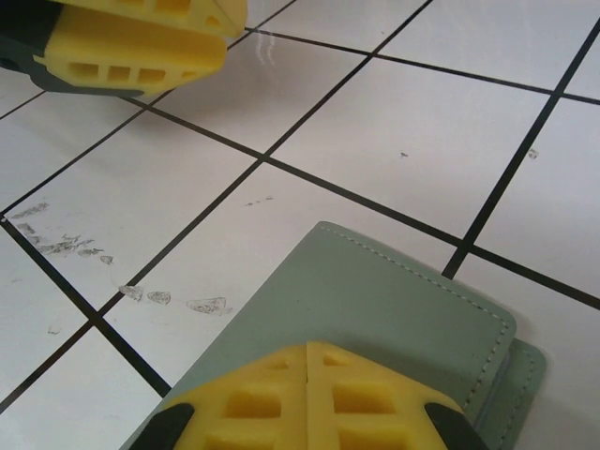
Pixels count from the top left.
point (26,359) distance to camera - 136 mm
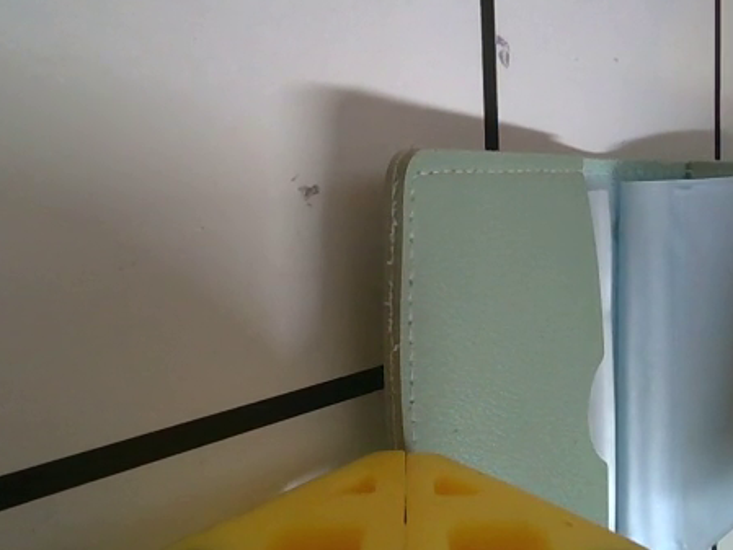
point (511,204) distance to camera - 108 mm
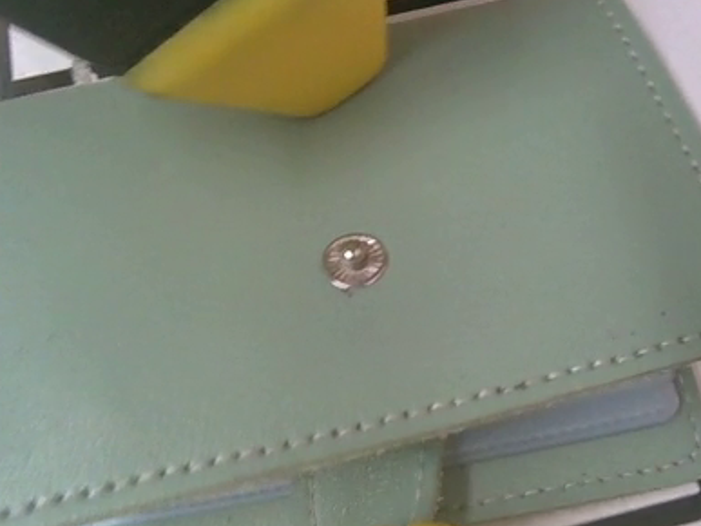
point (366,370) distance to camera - 87 mm
